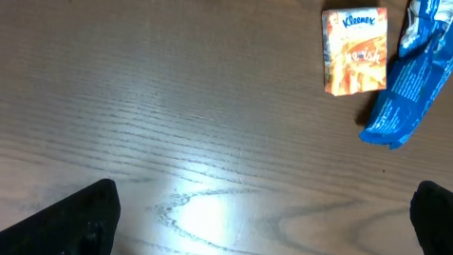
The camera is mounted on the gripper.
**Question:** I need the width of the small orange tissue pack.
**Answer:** Probably around 2.2 in.

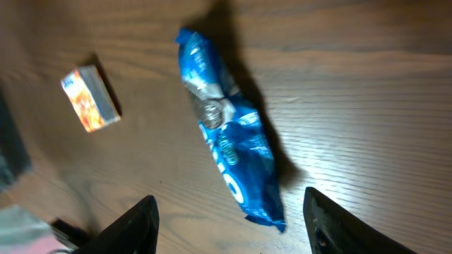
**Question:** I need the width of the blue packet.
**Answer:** Probably around 2.0 in.

